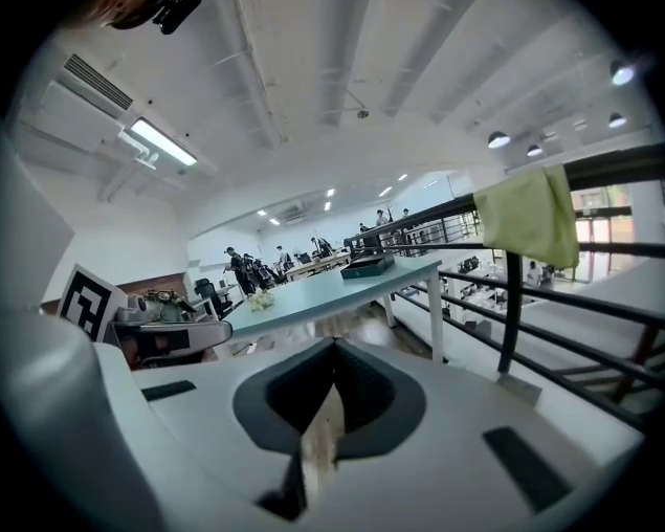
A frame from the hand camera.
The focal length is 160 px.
| which nearer the spot at pixel (302,154) or the spot at pixel (453,205) | the spot at pixel (453,205) |
| the spot at pixel (465,157) camera distance | 10.0 ft |
| the spot at pixel (388,301) range from camera | 4.8 ft |
| true distance the spot at pixel (417,348) to the spot at pixel (388,301) | 1.7 ft |
| front-most of the spot at pixel (216,316), the spot at pixel (205,261) | the spot at pixel (216,316) |
| the spot at pixel (417,348) range from camera | 3.6 ft |
